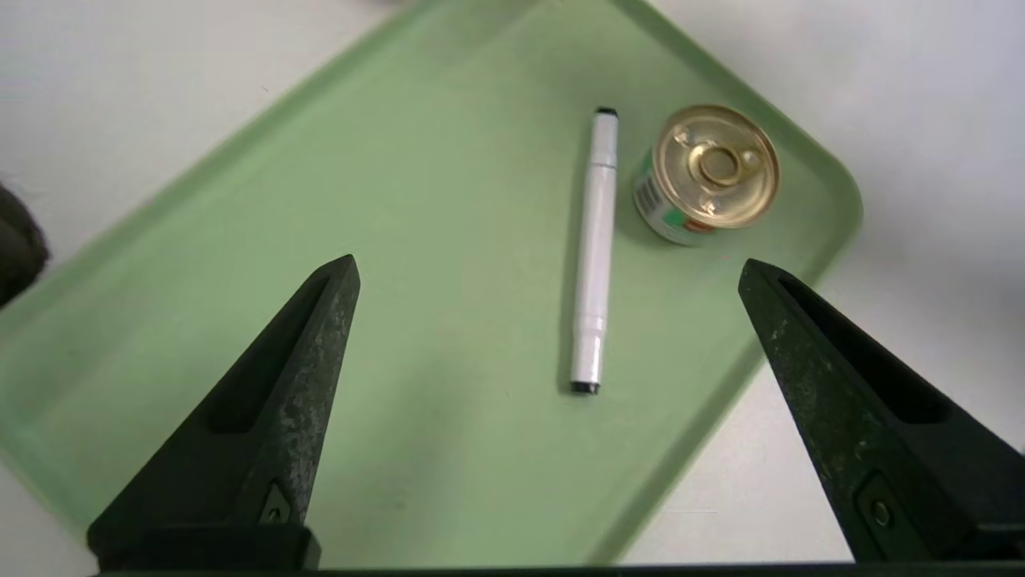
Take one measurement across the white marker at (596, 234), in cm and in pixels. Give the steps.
True size ≈ 15.0 cm
Edges: (584, 392), (606, 108)
Apparent size = √((606 − 584)² + (392 − 108)²) = 285 px
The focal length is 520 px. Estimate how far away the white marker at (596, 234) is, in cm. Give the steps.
Depth = focal length × true size ÷ apparent size = 520 × 15.0 ÷ 285 = 27.4 cm
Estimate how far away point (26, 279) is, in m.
0.229
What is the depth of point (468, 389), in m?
0.245
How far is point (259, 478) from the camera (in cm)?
7.0
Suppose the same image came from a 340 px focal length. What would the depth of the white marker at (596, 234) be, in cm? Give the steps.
Depth = focal length × true size ÷ apparent size = 340 × 15.0 ÷ 285 = 17.9 cm
